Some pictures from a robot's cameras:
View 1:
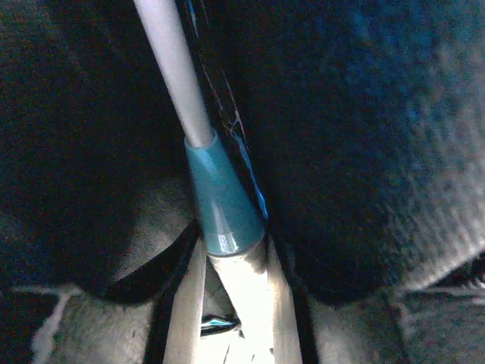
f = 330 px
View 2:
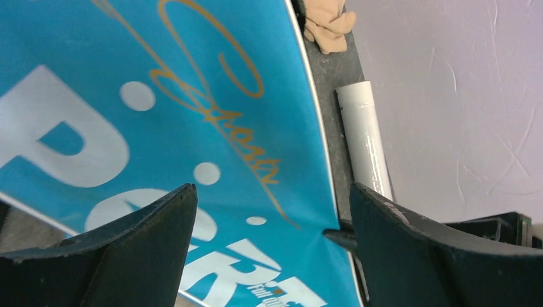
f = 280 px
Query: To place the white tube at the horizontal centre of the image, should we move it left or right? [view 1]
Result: right
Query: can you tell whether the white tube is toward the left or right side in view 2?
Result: right
